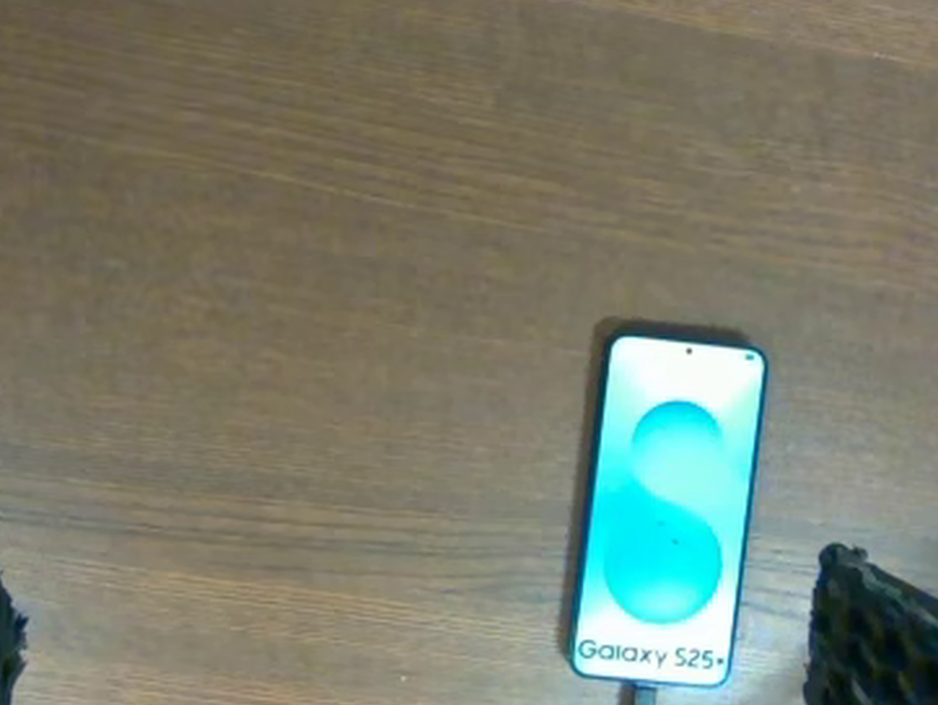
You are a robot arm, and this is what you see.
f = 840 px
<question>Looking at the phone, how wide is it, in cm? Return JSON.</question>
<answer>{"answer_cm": 7.4}</answer>
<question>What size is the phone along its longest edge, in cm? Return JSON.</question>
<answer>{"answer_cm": 16.1}</answer>
